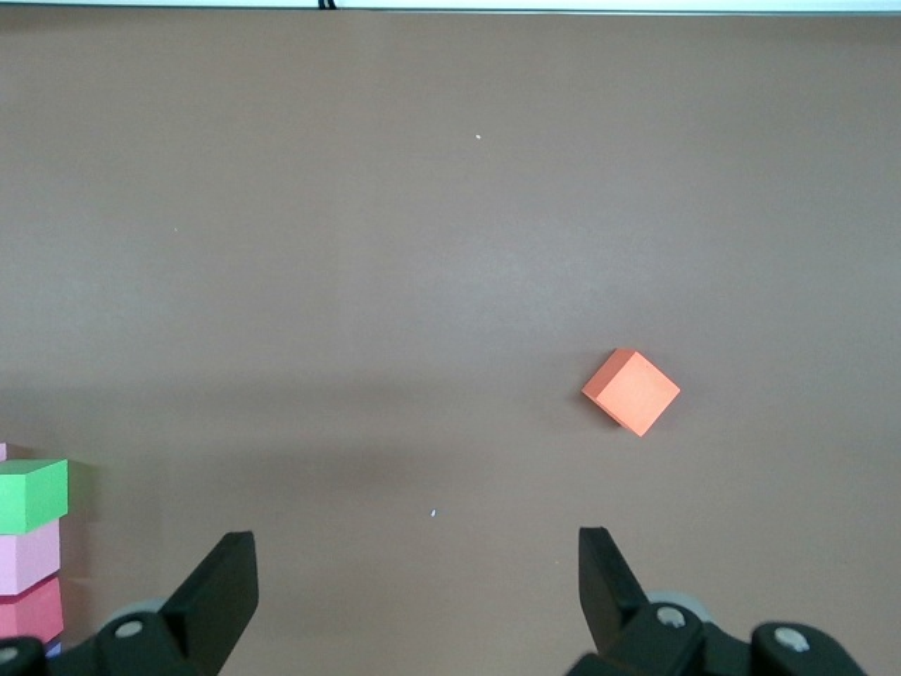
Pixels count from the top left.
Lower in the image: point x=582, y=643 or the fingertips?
point x=582, y=643
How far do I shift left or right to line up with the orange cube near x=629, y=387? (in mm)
185 millimetres to the right
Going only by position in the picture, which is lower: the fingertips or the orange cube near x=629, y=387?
the fingertips
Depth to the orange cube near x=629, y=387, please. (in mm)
527 millimetres
